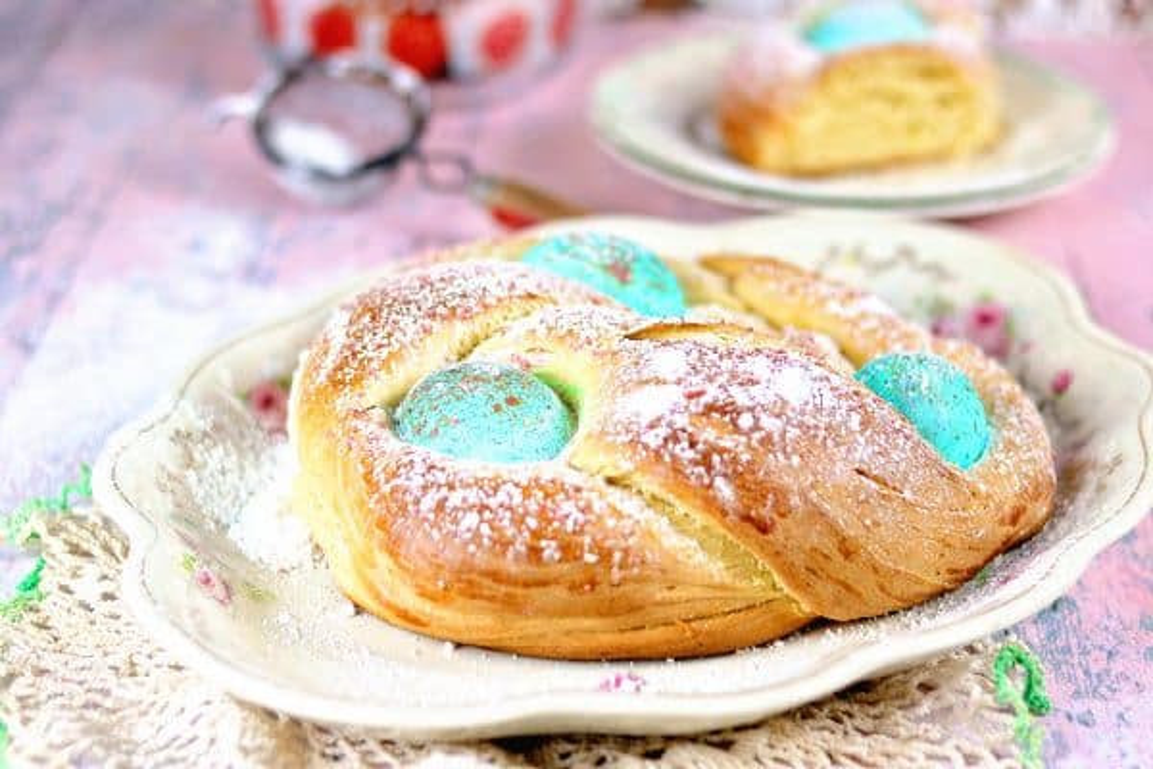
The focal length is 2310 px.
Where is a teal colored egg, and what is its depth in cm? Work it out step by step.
Location: (485, 414)
Edges: (396, 408), (571, 421)
Span in the image = √((571 − 396)² + (421 − 408)²) = 175 px
Real span ≈ 4.9 cm
Distance = focal length × real span ÷ span in the image = 2310 × 4.9 ÷ 175 = 64.7 cm
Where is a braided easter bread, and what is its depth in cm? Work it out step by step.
Location: (642, 458)
Edges: (296, 441), (1052, 475)
Span in the image = √((1052 − 296)² + (475 − 441)²) = 757 px
Real span ≈ 20.8 cm
Distance = focal length × real span ÷ span in the image = 2310 × 20.8 ÷ 757 = 63.5 cm
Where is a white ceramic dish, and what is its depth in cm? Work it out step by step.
Location: (698, 164)
Edges: (594, 122), (1105, 156)
Span in the image = √((1105 − 594)² + (156 − 122)²) = 512 px
Real span ≈ 21.1 cm
Distance = focal length × real span ÷ span in the image = 2310 × 21.1 ÷ 512 = 95.2 cm
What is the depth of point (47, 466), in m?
0.76
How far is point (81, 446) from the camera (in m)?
0.77
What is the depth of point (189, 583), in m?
0.63
